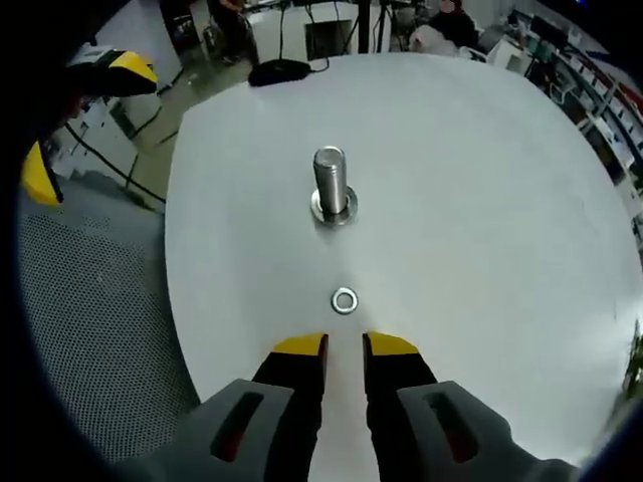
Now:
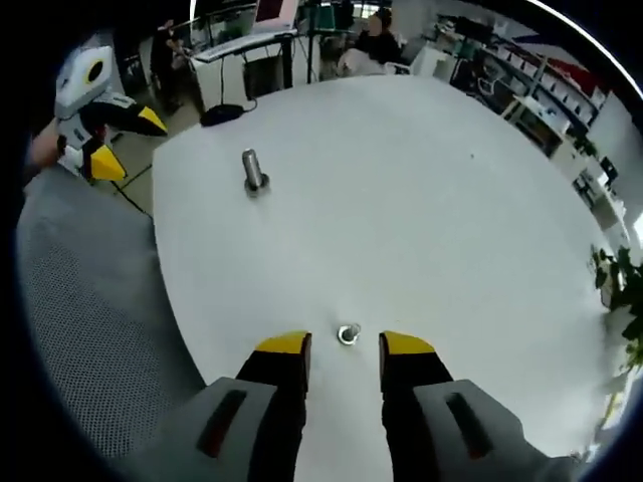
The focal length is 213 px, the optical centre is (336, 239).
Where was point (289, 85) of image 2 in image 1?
[364, 51]
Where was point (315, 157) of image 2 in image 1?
[425, 166]
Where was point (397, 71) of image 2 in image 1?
[473, 58]
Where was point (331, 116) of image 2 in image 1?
[435, 102]
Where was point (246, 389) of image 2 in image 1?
on the gripper
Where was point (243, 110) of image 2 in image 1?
[310, 70]
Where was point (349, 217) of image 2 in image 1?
[468, 293]
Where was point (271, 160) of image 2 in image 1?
[355, 156]
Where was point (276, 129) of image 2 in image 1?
[360, 103]
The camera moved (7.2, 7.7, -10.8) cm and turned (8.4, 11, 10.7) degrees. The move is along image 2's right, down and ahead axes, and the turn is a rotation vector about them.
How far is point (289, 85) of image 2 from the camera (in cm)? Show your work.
Same point in image 1: (364, 51)
Lens distortion: too large to triangulate
Depth by eye ≈ 70.1 cm
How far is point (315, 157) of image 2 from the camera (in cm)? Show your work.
Same point in image 1: (425, 166)
Lens distortion: too large to triangulate
Depth by eye ≈ 32.7 cm
